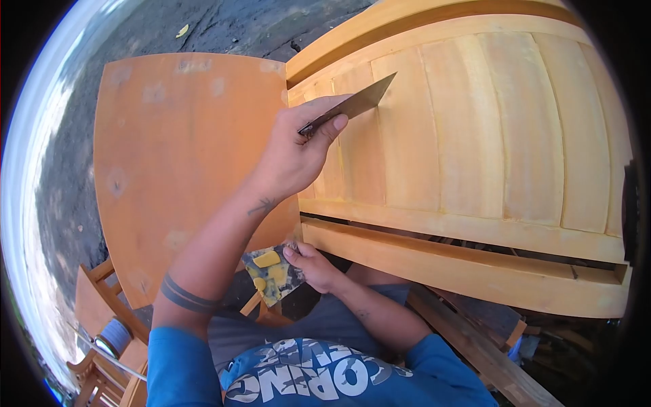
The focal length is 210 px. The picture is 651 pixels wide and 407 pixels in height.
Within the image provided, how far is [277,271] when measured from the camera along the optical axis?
1.154 feet

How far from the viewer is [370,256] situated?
306mm

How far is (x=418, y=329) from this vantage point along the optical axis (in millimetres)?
303

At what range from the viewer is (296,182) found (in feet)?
0.626

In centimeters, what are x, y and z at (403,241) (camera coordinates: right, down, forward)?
(11.8, 4.2, 27.7)

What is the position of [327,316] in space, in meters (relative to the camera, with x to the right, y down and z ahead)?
(0.015, 0.223, 0.405)

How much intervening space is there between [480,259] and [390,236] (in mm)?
142

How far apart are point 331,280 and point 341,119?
24.4cm

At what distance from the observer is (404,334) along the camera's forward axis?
0.309m

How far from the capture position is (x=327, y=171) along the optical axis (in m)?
0.343

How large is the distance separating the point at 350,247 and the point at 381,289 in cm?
11.2

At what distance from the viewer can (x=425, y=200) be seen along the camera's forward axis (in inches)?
8.70

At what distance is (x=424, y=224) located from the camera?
0.749 feet

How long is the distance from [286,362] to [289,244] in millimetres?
198

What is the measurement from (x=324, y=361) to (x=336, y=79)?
43.4cm

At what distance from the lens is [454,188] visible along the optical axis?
0.191m

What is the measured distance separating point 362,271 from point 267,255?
0.667ft

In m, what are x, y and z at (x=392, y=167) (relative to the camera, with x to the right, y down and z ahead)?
(0.090, -0.055, 0.246)

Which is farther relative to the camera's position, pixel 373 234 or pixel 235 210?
pixel 373 234
